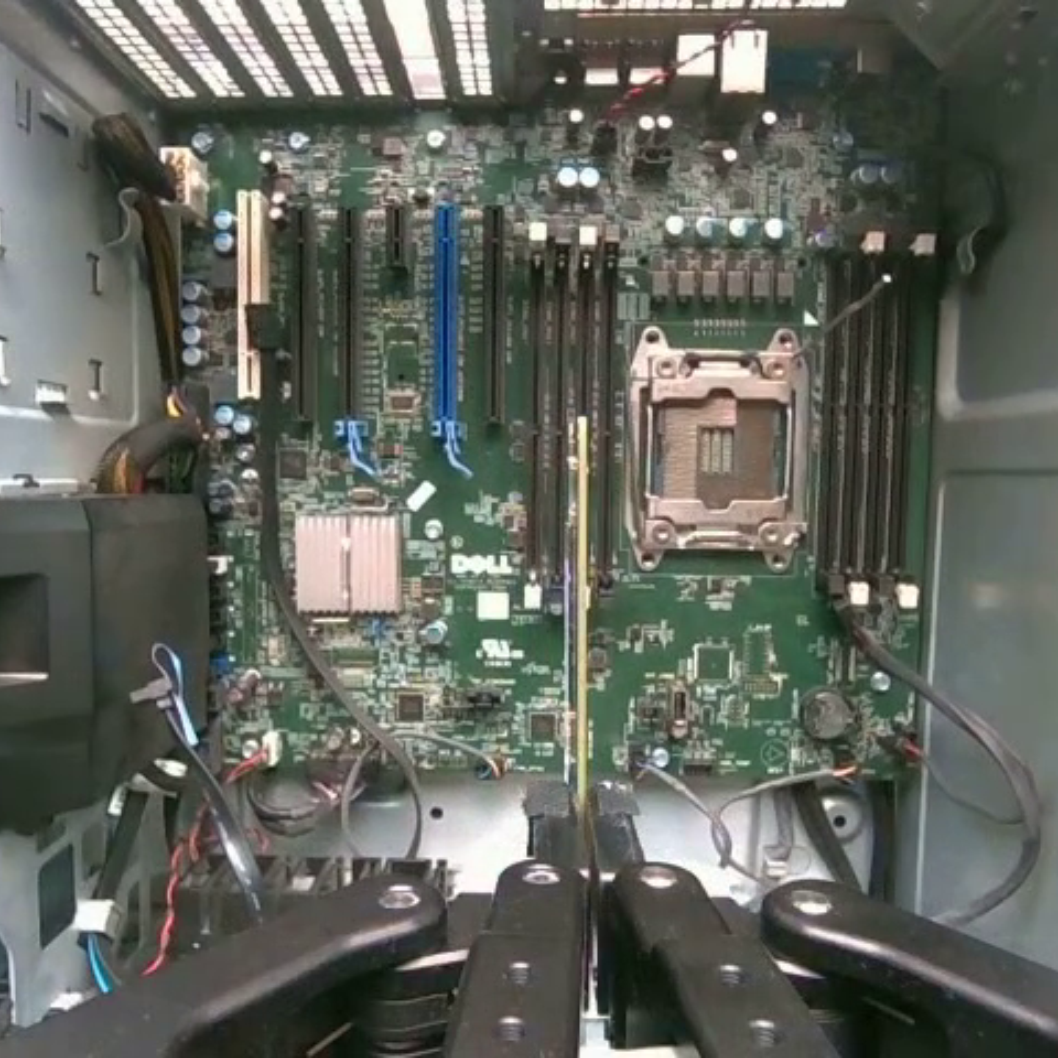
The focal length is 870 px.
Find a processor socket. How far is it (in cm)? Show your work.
Location: (717, 417)
Edge pixels: (715, 547), (720, 348)
Apparent size = √((720 − 715)² + (547 − 348)²) = 199 px
Physical size ≈ 8.4 cm
Distance from the camera = focal length × physical size ÷ apparent size = 870 × 8.4 ÷ 199 = 36.7 cm
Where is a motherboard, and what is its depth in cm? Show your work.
Location: (569, 373)
Edge pixels: (214, 417), (929, 417)
Apparent size = 929 − 214 = 715 px
Physical size ≈ 30.4 cm
Distance from the camera = focal length × physical size ÷ apparent size = 870 × 30.4 ÷ 715 = 37.0 cm
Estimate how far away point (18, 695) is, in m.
0.252
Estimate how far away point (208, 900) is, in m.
0.333
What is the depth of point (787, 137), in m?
0.362
